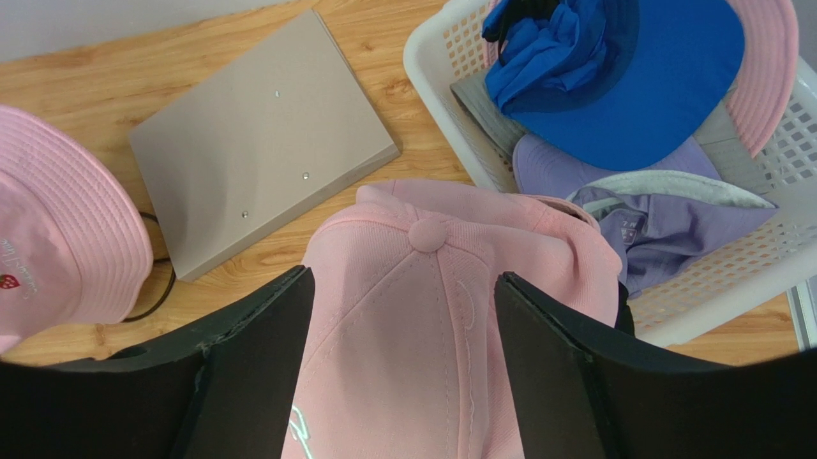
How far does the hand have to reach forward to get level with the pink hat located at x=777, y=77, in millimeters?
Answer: The pink hat located at x=777, y=77: 217 millimeters.
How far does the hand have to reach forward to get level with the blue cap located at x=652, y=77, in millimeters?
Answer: The blue cap located at x=652, y=77: 259 millimeters.
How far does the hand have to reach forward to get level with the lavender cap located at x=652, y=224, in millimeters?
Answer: The lavender cap located at x=652, y=224: 159 millimeters.
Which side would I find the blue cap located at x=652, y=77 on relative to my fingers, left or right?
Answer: It's right for the blue cap located at x=652, y=77.
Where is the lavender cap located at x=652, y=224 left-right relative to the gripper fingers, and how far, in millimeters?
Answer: It comes to 228 millimeters to the right.
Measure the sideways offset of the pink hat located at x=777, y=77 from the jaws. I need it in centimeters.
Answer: Best guess: 29.6 centimeters to the right.
